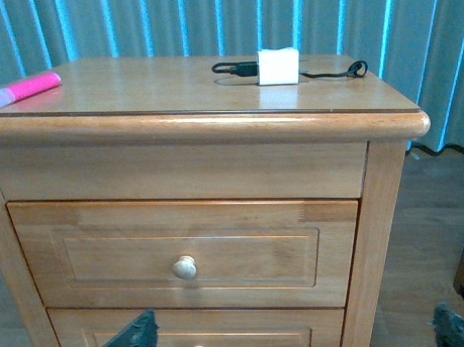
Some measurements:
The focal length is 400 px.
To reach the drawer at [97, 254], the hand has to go left.
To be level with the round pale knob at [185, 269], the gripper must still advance 11.1 inches.
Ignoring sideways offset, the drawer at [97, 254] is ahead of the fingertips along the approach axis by 11.8 inches.
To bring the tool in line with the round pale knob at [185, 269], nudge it left.
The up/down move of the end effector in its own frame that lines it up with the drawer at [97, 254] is 7.1 inches down.
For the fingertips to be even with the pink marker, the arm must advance 12.9 inches.
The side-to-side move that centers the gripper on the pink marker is 10.3 inches to the left.
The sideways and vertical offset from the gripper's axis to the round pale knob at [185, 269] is 3.4 inches to the left and 7.4 inches down.
